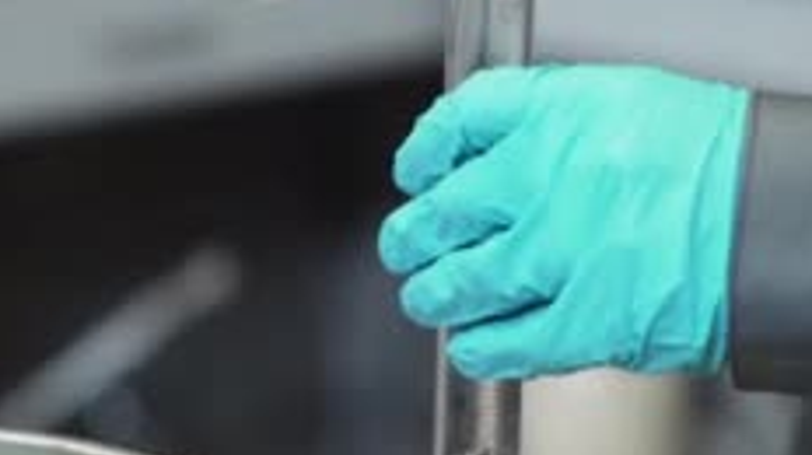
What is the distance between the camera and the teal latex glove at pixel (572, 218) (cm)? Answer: Approximately 128 cm.
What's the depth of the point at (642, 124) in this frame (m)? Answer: Approximately 1.27 m.
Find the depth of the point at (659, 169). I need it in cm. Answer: Approximately 127 cm.
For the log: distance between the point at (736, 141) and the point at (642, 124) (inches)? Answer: Approximately 1 in.
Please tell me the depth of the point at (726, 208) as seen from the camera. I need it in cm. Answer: Approximately 127 cm.
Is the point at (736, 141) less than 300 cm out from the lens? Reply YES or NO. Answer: YES.
